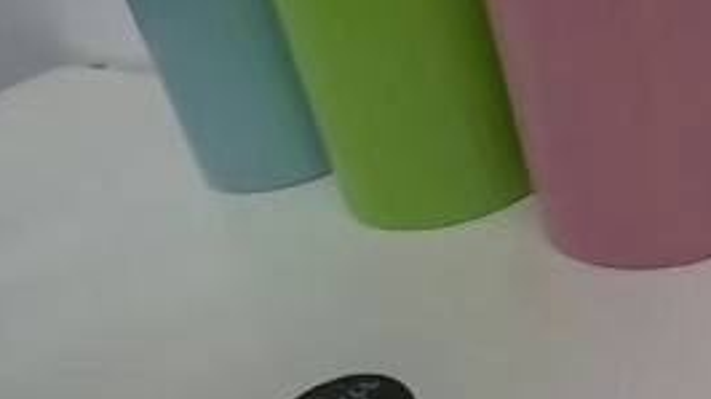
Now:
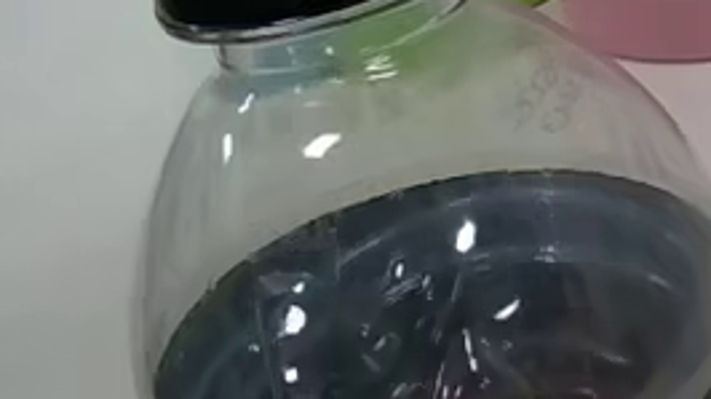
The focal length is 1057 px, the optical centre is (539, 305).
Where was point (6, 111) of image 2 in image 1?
[78, 281]
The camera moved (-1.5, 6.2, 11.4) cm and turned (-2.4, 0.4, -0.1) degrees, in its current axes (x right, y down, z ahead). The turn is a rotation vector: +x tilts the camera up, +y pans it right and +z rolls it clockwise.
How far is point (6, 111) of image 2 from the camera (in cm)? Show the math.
Match in image 1: (78, 281)
Lens distortion: small
Without the rotation = (78, 281) rotated by (2.4, -0.4, 0.1) degrees = (68, 236)
Parallax in y = 236 - 111 = 125 px
Pixels from centre = 236 - 305 = -69 px
Depth = (focal length × move down - pixels from centre × move ahead) / parallax = (1057 × 6.2 - (-69) × 11.4) / 125 = (6553.4 - (-786.6)) / 125 = 7340 / 125 = 58.7 cm
